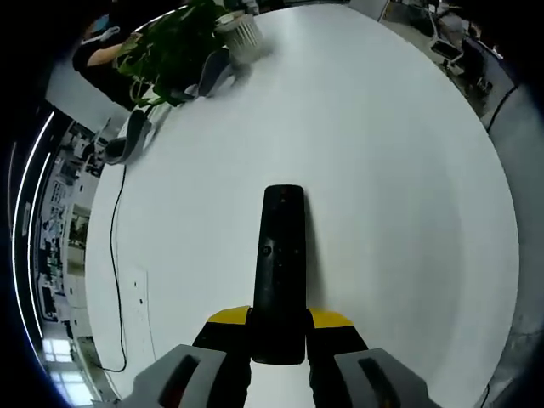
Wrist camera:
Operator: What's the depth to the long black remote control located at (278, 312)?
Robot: The long black remote control located at (278, 312) sits about 106 mm away.
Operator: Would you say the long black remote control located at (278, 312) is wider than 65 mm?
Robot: No
